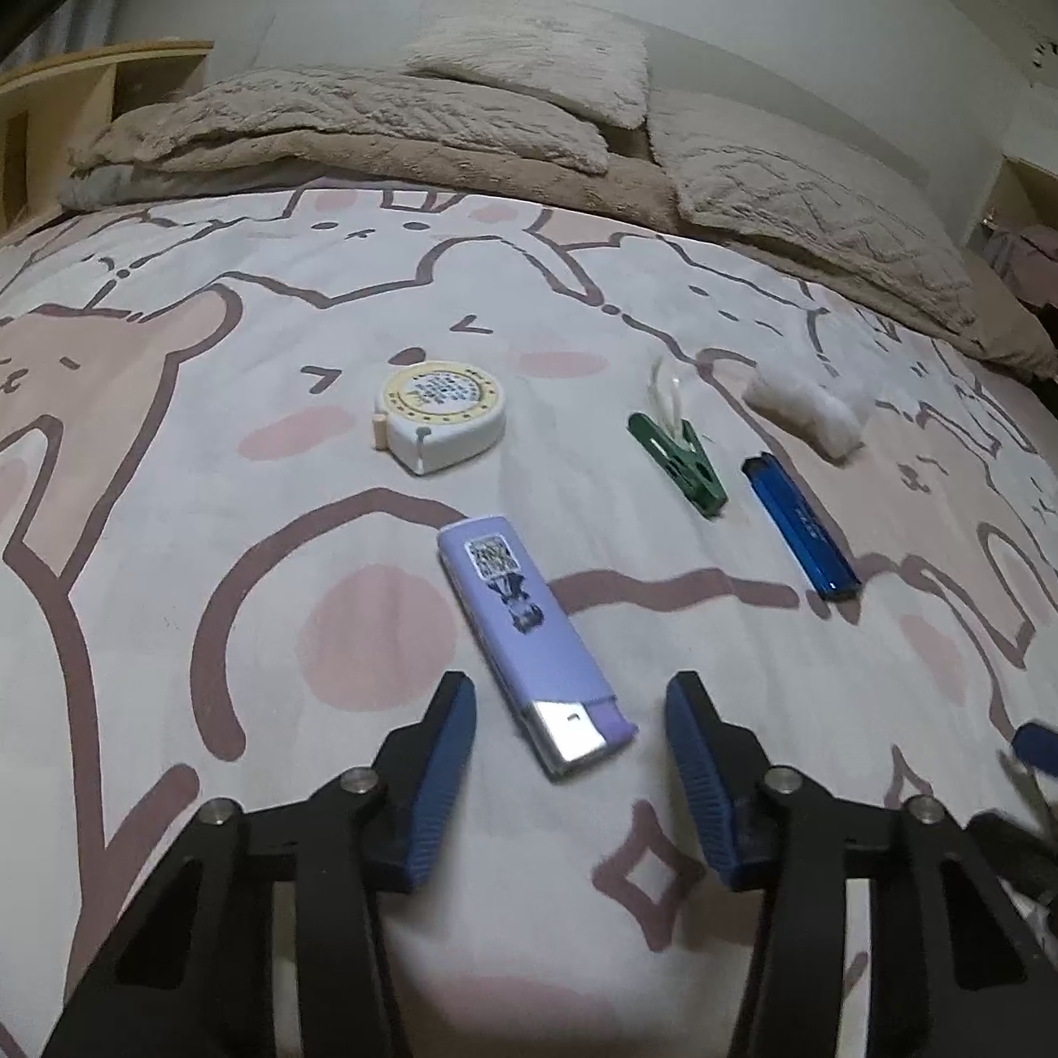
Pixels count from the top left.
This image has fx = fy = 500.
Suppose I rotate this shot 90° clockwise to make it portrait. Will the white cotton wad at (831, 417) sit higher or lower in the frame than the purple lighter at (555, 688)? Answer in JSON. Answer: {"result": "lower"}
If I want a cropped picture showing the purple lighter at (555, 688) without the white cotton wad at (831, 417), should I cut from the left or right side? Answer in JSON. Answer: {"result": "right"}
If the gripper traveled in a straight line from the camera to each object, which trip would be longer, the purple lighter at (555, 688) or the white cotton wad at (831, 417)? Answer in JSON. Answer: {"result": "the white cotton wad"}
